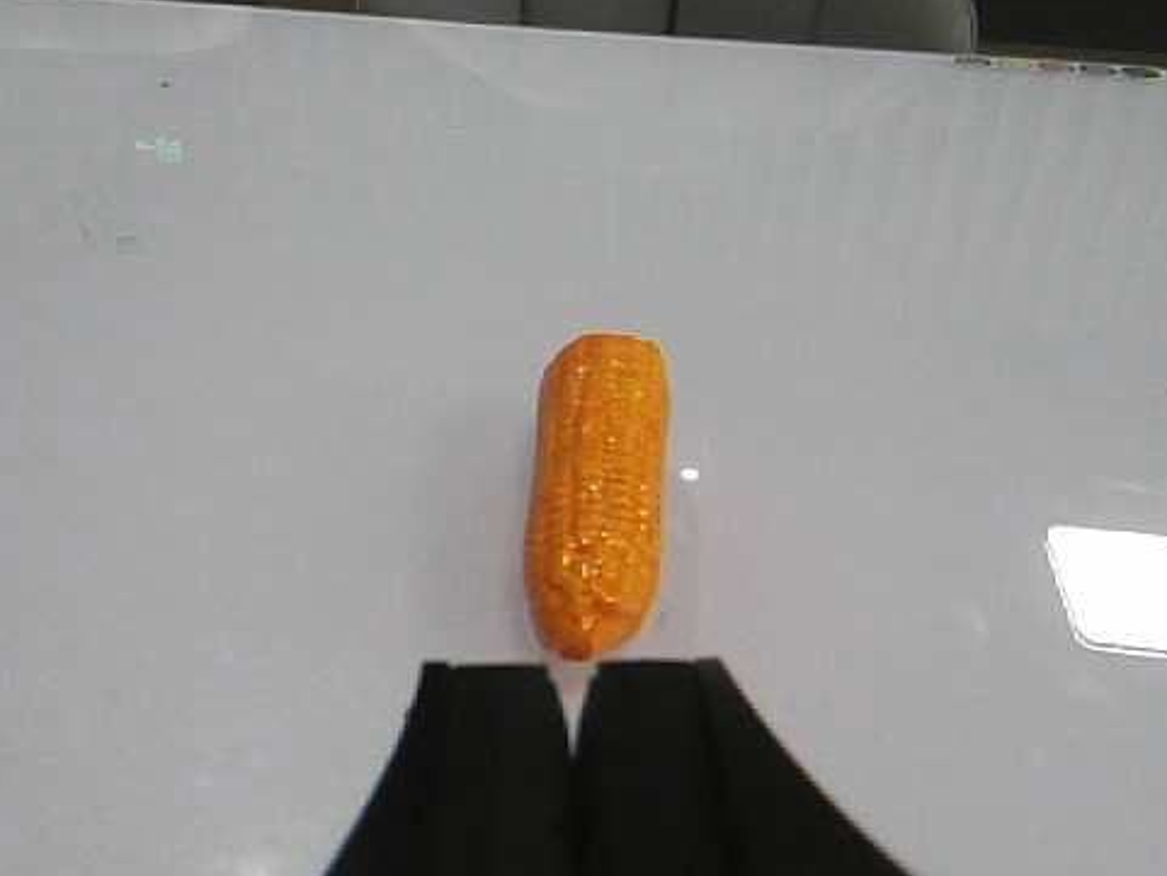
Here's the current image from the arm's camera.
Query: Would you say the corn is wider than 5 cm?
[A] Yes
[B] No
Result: [B]
